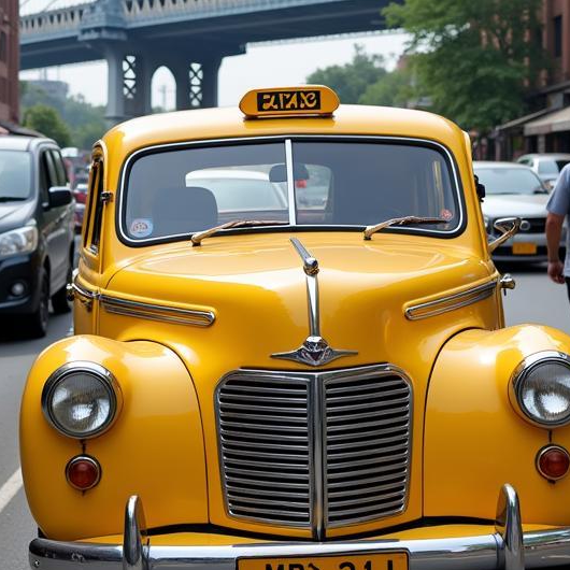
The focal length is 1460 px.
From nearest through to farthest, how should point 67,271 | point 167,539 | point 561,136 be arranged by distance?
point 167,539
point 67,271
point 561,136

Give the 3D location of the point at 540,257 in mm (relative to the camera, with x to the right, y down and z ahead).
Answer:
(3731, -403, 21411)

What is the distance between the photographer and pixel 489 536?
13.8ft

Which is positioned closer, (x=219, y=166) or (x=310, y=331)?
(x=310, y=331)

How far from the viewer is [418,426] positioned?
14.5 feet

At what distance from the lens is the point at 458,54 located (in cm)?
5577

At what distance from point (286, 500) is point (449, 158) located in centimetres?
193

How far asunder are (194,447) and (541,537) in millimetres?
1036

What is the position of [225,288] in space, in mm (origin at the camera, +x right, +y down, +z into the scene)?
(-187, 11, 4593)

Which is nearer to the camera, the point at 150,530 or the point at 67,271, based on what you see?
the point at 150,530

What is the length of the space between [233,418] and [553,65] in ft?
174

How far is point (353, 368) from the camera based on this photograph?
436 centimetres

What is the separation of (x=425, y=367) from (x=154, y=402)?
84 centimetres

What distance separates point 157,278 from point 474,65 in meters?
52.1

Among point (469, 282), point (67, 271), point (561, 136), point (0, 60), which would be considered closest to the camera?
point (469, 282)

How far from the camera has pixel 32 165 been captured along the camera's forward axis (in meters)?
14.4

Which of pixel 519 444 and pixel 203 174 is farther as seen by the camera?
pixel 203 174

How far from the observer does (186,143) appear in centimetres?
572

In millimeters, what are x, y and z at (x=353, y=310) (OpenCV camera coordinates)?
(206, 76, 4431)

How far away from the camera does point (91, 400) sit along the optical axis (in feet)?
14.3

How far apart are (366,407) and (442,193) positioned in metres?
1.53

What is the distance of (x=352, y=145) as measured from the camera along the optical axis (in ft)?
18.6

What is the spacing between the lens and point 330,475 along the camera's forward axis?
4.31 metres
